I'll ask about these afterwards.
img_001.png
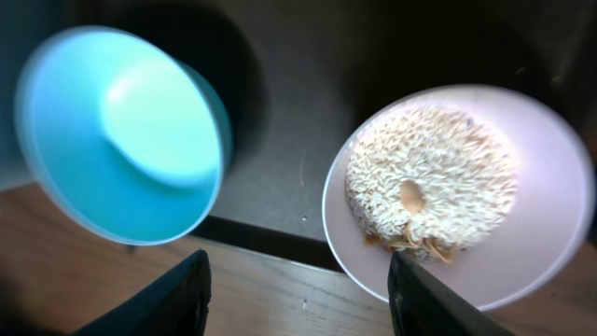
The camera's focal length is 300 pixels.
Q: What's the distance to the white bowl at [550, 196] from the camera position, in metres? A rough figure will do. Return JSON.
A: {"result_m": 0.15}
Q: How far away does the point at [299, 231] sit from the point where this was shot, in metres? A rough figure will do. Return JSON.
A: {"result_m": 0.21}
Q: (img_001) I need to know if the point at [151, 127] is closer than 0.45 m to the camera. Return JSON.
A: {"result": true}
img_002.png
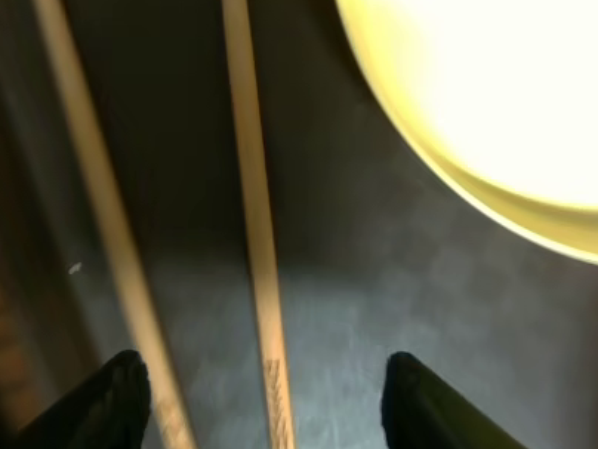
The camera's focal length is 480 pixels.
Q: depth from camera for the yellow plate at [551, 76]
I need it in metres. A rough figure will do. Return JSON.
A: {"result_m": 0.14}
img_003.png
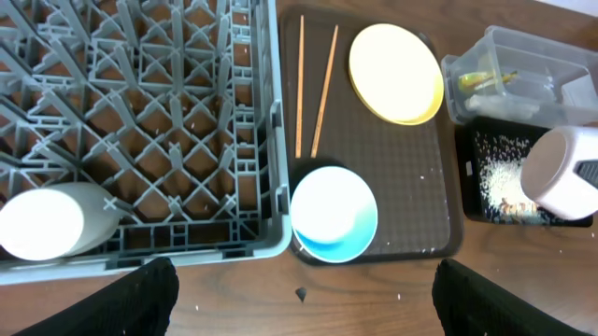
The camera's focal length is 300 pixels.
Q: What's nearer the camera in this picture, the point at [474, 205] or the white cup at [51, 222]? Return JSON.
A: {"result": "white cup at [51, 222]"}
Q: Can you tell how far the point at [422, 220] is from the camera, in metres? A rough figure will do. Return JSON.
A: {"result_m": 0.48}
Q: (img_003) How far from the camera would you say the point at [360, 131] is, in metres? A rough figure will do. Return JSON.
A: {"result_m": 0.48}
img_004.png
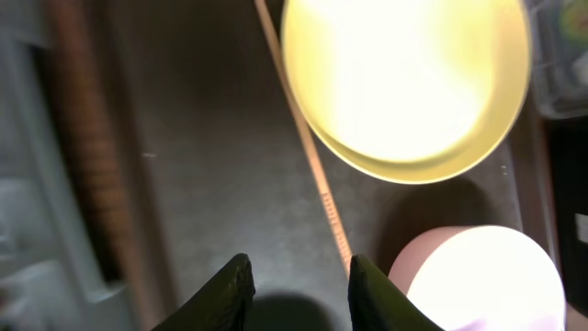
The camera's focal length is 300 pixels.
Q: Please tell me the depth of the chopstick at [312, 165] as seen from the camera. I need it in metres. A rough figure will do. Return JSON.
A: {"result_m": 0.21}
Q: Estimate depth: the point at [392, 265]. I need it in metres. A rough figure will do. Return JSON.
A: {"result_m": 0.23}
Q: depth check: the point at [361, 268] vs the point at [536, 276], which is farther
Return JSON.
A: {"result": "point at [536, 276]"}
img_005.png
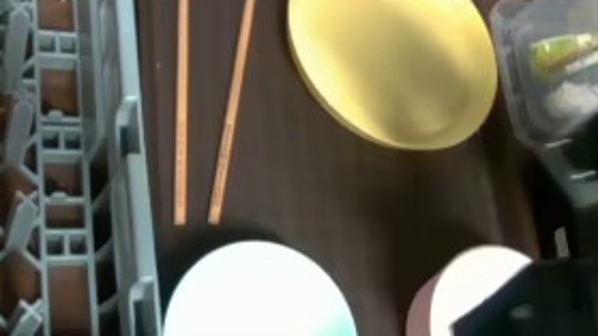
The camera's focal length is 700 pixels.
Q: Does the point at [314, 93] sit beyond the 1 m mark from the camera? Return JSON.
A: {"result": false}
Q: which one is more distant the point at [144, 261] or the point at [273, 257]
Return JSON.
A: {"result": "point at [273, 257]"}
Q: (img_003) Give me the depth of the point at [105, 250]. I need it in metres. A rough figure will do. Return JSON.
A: {"result_m": 0.32}
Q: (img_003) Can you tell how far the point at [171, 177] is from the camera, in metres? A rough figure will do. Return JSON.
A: {"result_m": 0.37}
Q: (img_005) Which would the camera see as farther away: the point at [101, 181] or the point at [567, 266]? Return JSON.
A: {"result": "point at [101, 181]"}
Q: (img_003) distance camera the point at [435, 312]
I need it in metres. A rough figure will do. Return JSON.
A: {"result_m": 0.45}
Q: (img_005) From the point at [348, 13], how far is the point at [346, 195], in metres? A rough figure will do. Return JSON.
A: {"result_m": 0.15}
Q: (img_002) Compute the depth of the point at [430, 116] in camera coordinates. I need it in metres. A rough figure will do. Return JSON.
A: {"result_m": 0.14}
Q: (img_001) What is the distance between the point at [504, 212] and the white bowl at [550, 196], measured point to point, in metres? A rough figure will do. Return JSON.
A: {"result_m": 0.03}
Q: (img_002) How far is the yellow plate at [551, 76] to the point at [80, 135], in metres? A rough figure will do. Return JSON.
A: {"result_m": 0.14}
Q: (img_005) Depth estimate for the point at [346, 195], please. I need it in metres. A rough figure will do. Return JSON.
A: {"result_m": 0.51}
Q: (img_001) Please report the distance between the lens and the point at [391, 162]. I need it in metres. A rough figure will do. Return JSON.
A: {"result_m": 0.18}
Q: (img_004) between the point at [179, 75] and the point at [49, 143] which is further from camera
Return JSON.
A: {"result": "point at [179, 75]"}
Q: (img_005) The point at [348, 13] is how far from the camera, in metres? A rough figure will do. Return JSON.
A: {"result_m": 0.57}
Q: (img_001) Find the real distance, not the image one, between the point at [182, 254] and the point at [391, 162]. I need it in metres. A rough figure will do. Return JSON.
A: {"result_m": 0.17}
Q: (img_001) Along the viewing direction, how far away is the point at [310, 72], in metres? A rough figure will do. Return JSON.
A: {"result_m": 0.18}
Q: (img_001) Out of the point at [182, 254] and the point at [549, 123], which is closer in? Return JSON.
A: {"result": "point at [549, 123]"}
